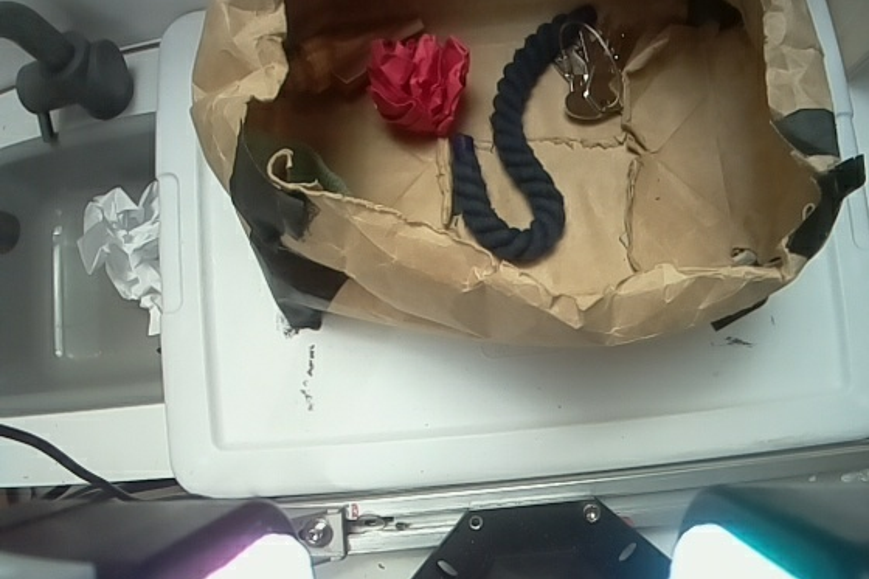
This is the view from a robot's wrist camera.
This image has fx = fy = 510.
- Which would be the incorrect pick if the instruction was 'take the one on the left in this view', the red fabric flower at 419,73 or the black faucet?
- The red fabric flower
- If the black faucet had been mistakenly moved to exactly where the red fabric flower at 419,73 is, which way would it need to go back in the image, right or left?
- Left
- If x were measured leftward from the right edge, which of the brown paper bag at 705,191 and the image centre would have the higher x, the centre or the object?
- The centre
